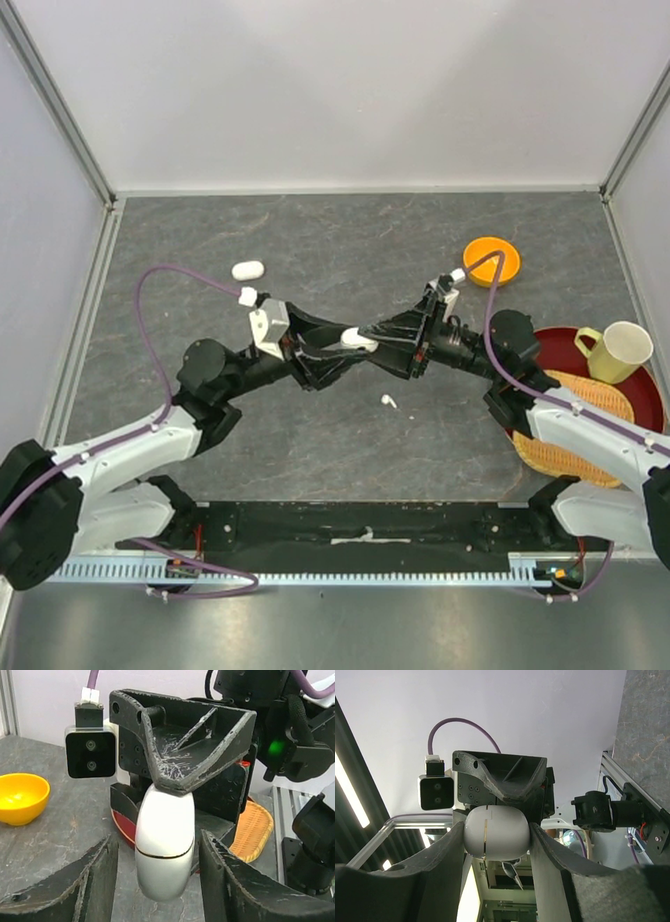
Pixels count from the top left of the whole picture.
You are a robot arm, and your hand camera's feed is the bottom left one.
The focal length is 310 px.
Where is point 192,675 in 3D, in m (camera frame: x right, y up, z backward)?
(0.055, 0.264, -0.678)

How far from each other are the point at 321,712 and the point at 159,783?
0.23 metres

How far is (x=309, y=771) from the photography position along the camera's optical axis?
29.3cm

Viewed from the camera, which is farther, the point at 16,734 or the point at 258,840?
the point at 16,734

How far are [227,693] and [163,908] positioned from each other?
309 millimetres

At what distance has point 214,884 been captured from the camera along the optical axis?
0.11 metres

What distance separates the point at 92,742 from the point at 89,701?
0.117ft

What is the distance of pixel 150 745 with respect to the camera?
15.4cm

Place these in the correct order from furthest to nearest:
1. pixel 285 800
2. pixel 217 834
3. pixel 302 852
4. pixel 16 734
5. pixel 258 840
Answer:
1. pixel 16 734
2. pixel 285 800
3. pixel 258 840
4. pixel 302 852
5. pixel 217 834

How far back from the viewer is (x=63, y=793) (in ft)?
2.08

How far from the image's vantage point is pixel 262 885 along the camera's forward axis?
0.281ft

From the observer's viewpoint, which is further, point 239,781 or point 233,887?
point 239,781

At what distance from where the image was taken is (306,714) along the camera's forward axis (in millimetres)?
297

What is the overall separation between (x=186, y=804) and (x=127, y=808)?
0.382 feet

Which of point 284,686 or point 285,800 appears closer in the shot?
point 284,686

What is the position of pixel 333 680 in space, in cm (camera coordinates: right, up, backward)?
(16.2, 11.3, -30.4)

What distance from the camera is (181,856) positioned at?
0.11 meters

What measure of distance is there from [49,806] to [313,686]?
19.10 inches

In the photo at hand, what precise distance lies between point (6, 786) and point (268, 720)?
0.47 meters

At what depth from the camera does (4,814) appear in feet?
1.61

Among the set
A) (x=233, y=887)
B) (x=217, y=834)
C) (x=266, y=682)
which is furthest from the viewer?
(x=266, y=682)

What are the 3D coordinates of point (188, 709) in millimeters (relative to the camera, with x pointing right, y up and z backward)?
(13, 54, -194)

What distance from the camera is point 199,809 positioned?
21.5 centimetres
